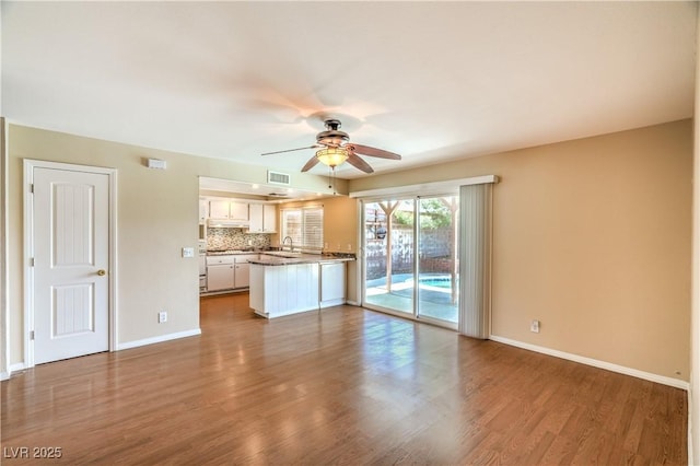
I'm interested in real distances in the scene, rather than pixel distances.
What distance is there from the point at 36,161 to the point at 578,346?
6240 millimetres

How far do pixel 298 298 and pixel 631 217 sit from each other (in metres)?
4.71

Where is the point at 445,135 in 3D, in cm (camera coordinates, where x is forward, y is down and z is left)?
(349, -108, -106)

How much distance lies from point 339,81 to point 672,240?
3457 mm

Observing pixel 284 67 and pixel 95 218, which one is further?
pixel 95 218

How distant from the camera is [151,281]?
4.07 m

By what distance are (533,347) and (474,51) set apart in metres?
3.56

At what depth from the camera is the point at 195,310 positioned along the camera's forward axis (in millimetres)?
4465

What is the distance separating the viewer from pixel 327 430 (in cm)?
230

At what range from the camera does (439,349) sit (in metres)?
3.92

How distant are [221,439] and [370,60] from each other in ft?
9.00

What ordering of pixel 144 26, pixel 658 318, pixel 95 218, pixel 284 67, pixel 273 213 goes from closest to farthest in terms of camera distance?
pixel 144 26 < pixel 284 67 < pixel 658 318 < pixel 95 218 < pixel 273 213

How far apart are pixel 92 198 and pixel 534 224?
17.4 feet

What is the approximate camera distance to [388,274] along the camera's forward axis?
231 inches

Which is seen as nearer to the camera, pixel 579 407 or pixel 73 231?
pixel 579 407

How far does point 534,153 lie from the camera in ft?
12.9

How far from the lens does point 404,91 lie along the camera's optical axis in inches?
95.7

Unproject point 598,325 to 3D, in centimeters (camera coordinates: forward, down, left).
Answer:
(344, 101, -271)

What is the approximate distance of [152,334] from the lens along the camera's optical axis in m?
4.08

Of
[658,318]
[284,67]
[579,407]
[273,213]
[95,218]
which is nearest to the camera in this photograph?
[284,67]

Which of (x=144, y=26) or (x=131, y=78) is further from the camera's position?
(x=131, y=78)

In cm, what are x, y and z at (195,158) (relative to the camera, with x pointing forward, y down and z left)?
(443, -105, 218)

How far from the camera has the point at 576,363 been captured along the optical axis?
11.6 ft
